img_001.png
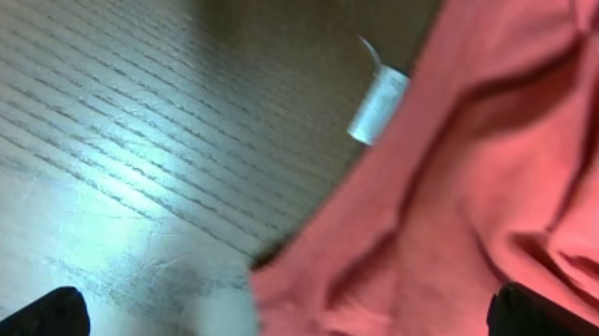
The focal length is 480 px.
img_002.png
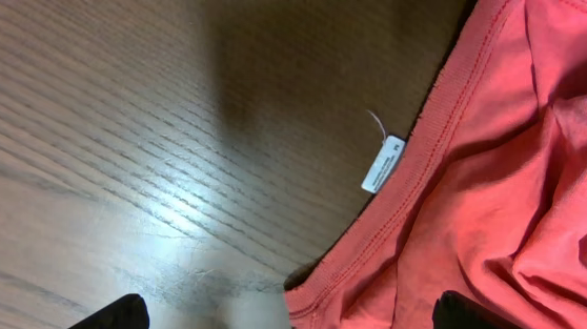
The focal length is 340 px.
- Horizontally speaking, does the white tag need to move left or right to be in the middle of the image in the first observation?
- left
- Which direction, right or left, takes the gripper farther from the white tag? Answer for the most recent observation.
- left
